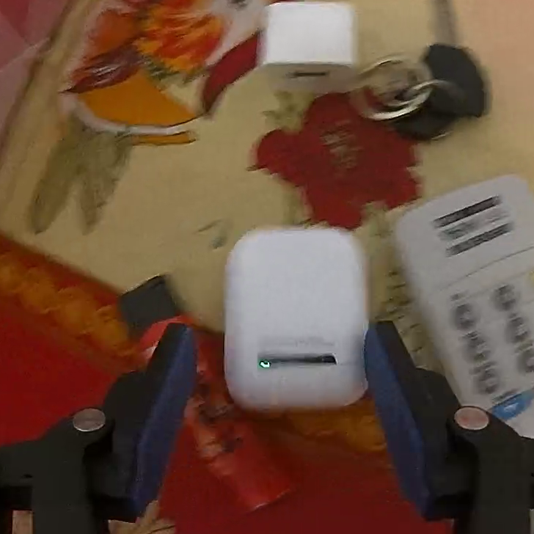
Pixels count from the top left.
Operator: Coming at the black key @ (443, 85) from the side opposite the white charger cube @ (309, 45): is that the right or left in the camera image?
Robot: Right.
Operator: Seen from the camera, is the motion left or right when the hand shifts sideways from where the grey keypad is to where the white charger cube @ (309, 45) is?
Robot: Left.
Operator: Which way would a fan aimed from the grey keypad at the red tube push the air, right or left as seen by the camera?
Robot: Left.
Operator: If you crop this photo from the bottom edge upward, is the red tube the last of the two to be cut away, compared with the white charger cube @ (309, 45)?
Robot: No.
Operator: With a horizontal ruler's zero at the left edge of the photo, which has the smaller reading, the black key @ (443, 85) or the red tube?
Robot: The red tube.
